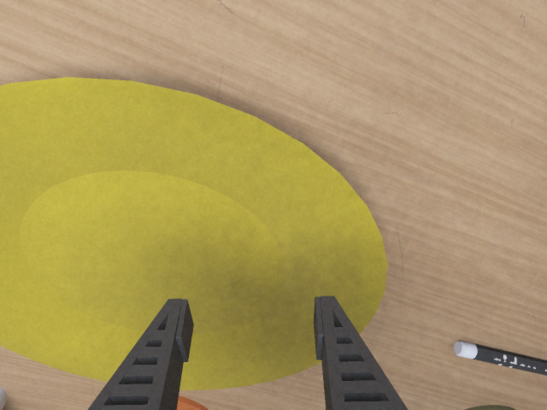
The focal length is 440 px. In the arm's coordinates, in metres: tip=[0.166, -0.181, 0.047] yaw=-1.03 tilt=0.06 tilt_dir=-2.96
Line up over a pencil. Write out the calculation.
Pencil: pixel (500, 357)
Spot straight below the gripper: (259, 197)
Error right in the picture ~ 0.145 m
Error up in the picture ~ -0.141 m
Picture right, in the arm's axes = (cos(yaw), sin(yaw)) = (cos(-1.03), sin(-1.03)) = (0.515, -0.857)
Picture up, in the arm's axes = (-sin(yaw), cos(yaw)) = (0.857, 0.515)
Move = error right * picture right + error up * picture up = 0.145 * (0.515, -0.857) + (-0.141) * (0.857, 0.515) = (-0.046, -0.197) m
New position = tip + move = (0.166, -0.181) + (-0.046, -0.197) = (0.120, -0.378) m
Length of the move = sqrt((-0.046)**2 + (-0.197)**2) = 0.202 m
Lined up before the move (within 0.02 m)? 0.202 >= 0.02, so no
